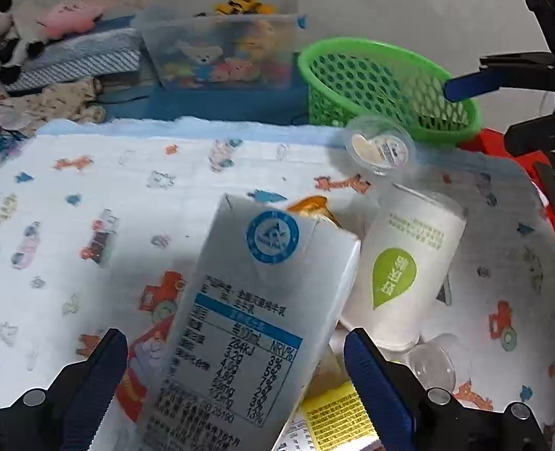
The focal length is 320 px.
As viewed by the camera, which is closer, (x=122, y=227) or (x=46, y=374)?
(x=46, y=374)

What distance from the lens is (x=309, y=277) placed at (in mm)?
80

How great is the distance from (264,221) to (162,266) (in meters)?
0.18

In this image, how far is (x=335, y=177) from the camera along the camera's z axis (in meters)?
0.29

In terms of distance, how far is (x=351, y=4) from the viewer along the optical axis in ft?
2.75

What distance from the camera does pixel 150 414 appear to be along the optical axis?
80mm

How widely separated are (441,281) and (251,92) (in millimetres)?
799

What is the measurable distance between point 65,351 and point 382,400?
230 millimetres

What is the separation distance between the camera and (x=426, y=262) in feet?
0.52

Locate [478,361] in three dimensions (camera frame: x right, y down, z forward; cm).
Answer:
(16.7, 10.3, 20.6)

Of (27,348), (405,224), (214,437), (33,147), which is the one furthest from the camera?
(33,147)

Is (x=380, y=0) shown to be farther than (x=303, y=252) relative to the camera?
Yes

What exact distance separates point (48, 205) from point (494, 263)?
444 mm

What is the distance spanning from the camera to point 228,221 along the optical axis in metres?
0.09

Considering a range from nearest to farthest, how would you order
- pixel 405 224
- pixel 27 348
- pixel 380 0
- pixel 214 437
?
pixel 214 437 → pixel 405 224 → pixel 27 348 → pixel 380 0

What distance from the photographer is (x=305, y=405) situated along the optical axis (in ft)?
0.47

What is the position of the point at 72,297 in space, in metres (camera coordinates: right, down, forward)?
(-0.166, 0.057, 0.220)

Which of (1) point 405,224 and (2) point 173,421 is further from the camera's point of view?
(1) point 405,224

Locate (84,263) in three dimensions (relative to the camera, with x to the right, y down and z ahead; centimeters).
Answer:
(-16.3, 3.1, 23.7)

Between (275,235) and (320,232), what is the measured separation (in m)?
0.01

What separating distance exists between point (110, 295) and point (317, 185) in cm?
20.0

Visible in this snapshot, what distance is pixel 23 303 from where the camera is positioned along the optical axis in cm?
21.2

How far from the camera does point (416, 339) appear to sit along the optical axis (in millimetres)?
178
